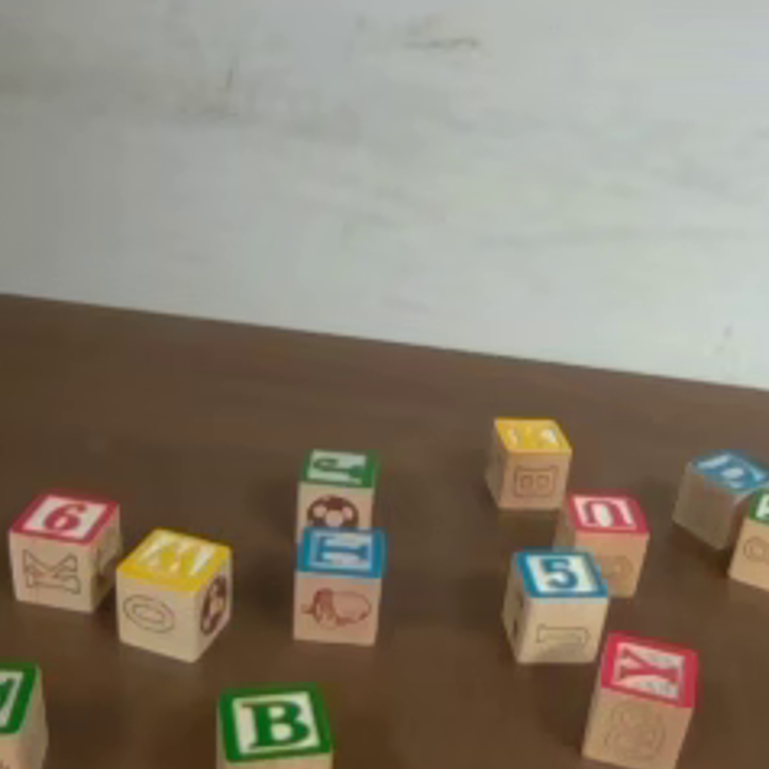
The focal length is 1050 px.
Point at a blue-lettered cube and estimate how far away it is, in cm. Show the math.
Pixel: (340, 557)
Endpoints: (334, 642), (342, 529)
Apparent span = sqrt((342 - 334)^2 + (642 - 529)^2) = 113 px
True span ≈ 4.0 cm
Distance from the camera = focal length * true span / apparent span = 1050 * 4.0 / 113 = 37.2 cm
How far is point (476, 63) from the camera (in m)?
0.541
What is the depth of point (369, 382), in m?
0.574
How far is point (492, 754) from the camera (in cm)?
34.2
